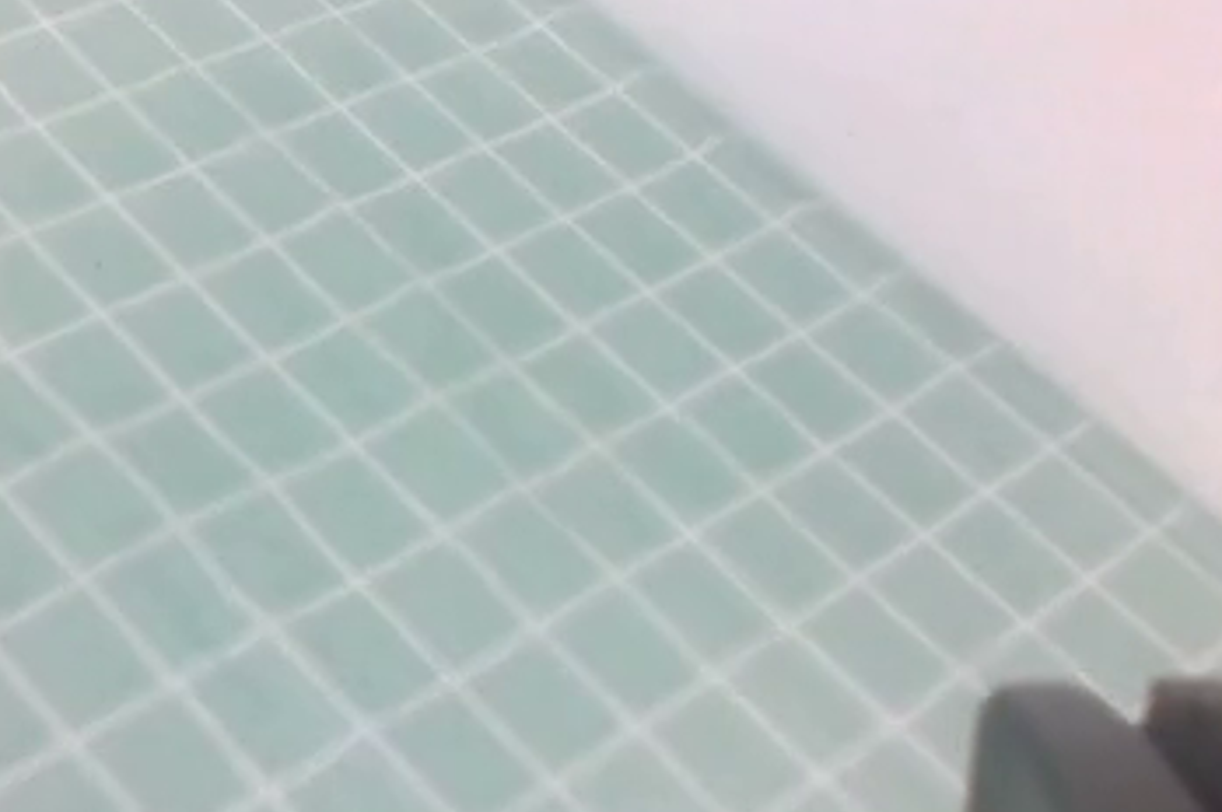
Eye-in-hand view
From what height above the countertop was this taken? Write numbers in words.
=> Fifty-four centimetres
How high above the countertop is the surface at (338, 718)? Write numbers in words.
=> Zero centimetres
